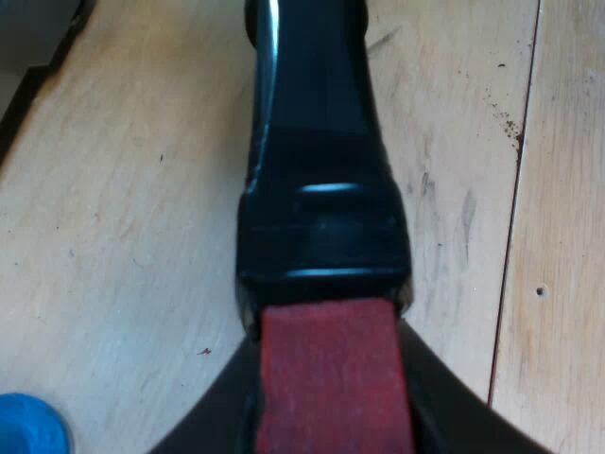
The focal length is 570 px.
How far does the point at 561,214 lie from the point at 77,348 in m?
0.232

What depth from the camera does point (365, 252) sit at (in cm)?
9.1

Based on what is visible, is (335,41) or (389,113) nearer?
(335,41)

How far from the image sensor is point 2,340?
0.829 ft

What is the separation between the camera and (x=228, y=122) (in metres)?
0.299

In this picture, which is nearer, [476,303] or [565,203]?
[476,303]

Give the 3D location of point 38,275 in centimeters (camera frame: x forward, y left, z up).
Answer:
(26.5, 12.4, -1.6)

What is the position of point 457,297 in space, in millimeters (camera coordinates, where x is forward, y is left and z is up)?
(262, -67, -26)

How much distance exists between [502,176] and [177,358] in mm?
179

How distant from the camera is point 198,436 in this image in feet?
0.255

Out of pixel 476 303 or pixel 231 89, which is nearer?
pixel 476 303

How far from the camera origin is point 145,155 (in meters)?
0.291

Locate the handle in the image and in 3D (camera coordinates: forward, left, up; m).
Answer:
(316,142), at (0.108, -0.001, 0.019)

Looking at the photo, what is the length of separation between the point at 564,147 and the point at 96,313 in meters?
0.242

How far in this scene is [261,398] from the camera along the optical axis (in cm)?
8.3

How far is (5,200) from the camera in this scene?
28.0 centimetres

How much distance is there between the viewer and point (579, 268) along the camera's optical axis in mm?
268

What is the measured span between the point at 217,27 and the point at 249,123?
0.066 metres
